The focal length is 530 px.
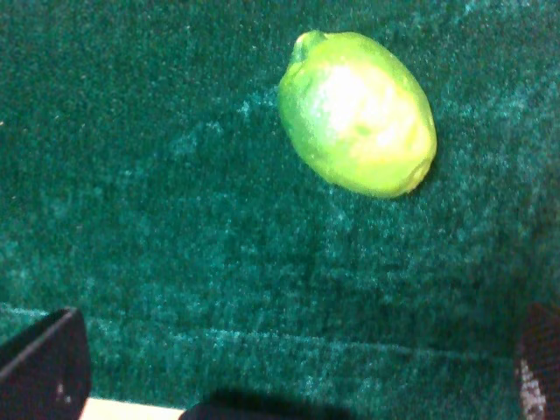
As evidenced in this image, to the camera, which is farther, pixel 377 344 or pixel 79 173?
pixel 377 344

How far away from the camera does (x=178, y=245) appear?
30.5cm

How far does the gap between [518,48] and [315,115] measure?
0.124m

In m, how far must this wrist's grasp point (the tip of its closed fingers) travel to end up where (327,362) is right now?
0.212

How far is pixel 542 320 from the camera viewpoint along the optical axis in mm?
111

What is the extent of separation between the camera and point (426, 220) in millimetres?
300

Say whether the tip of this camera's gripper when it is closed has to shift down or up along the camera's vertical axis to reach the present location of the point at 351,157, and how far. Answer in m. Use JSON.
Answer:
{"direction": "up", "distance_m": 0.054}

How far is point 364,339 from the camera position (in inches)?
12.61

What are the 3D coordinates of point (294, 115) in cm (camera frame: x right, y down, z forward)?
(0.4, -4.3, 23.7)

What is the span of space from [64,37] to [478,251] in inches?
9.94

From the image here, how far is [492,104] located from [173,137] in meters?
0.171

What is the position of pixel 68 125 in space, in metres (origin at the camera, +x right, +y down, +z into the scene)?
(-0.116, -0.047, 0.288)

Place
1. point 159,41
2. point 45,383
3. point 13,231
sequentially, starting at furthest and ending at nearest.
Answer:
point 13,231, point 159,41, point 45,383

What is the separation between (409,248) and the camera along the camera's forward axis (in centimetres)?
30.4

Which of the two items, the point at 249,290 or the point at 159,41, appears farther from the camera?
the point at 249,290

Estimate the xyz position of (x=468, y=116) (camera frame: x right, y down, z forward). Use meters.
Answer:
(0.098, -0.051, 0.285)

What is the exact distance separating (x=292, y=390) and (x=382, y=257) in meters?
0.102

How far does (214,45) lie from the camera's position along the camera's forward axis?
27.8cm

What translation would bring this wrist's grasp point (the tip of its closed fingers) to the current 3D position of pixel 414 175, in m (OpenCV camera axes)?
(0.057, -0.048, 0.126)

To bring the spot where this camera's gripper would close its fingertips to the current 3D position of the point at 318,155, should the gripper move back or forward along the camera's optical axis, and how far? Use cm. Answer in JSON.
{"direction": "forward", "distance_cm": 11.4}

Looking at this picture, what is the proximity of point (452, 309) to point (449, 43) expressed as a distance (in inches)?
5.89

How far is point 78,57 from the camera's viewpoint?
0.280 m

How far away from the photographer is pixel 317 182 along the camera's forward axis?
295mm

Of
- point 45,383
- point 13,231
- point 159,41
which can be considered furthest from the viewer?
point 13,231

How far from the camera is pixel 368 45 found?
9.22 inches

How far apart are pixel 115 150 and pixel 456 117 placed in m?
0.184
